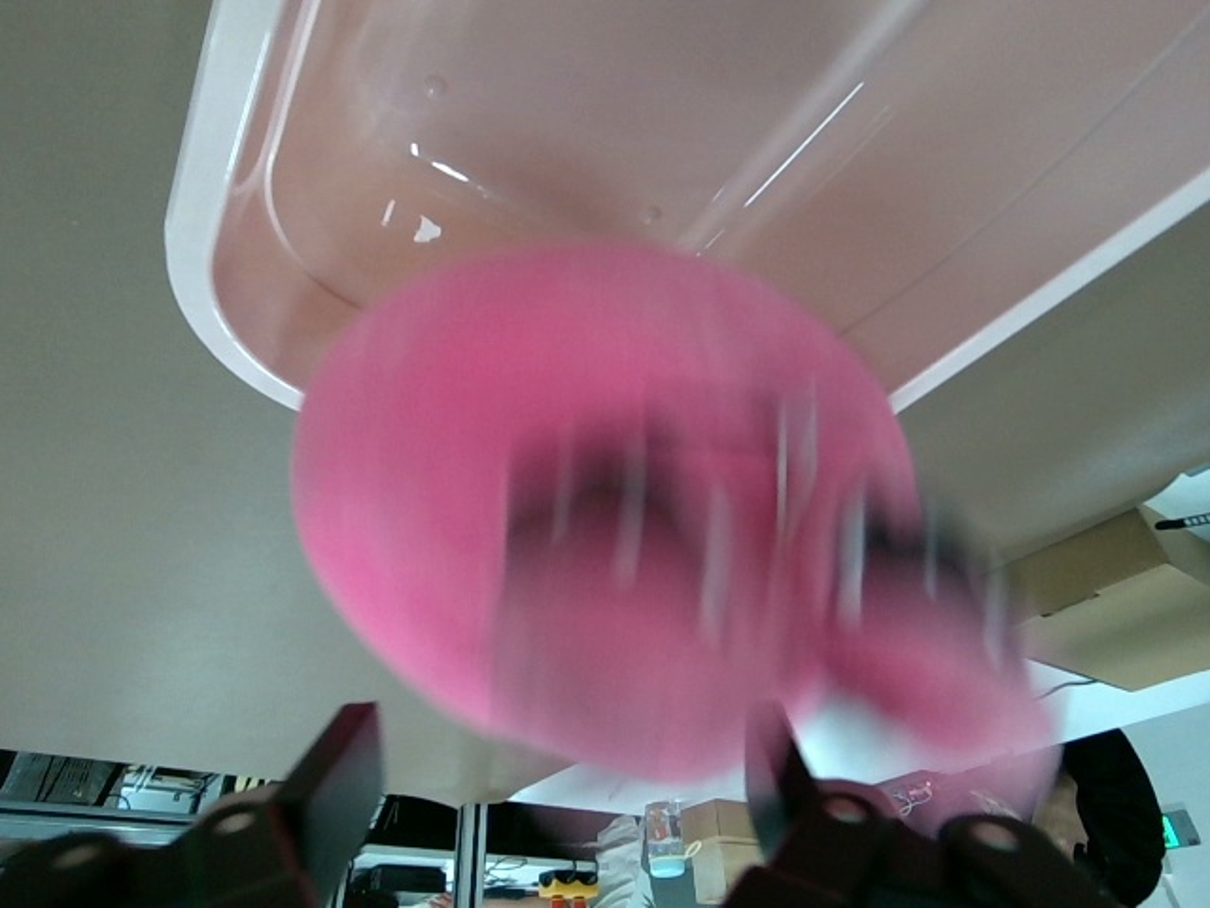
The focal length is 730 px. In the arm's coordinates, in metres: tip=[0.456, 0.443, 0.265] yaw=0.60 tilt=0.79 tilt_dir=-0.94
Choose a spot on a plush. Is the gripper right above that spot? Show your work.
Plush: pixel (564, 750)
Where the gripper would land: (561, 723)
Gap right in the picture ≈ 0.001 m
Gap up in the picture ≈ 0.002 m
Picture right, in the arm's axes = (cos(yaw), sin(yaw)) = (cos(0.60), sin(0.60)) = (0.825, 0.565)
Picture up, in the arm's axes = (-sin(yaw), cos(yaw)) = (-0.565, 0.825)
Move = gap right × picture right + gap up × picture up = 0.001 × (0.825, 0.565) + 0.002 × (-0.565, 0.825) = (0.000, 0.002) m
Target = tip + move = (0.456, 0.443) + (0.000, 0.002) = (0.456, 0.445) m
Distance to move = √(0.000² + 0.002²) = 0.002 m
Lined up (within 0.02 m)? 0.002 < 0.02, so yes
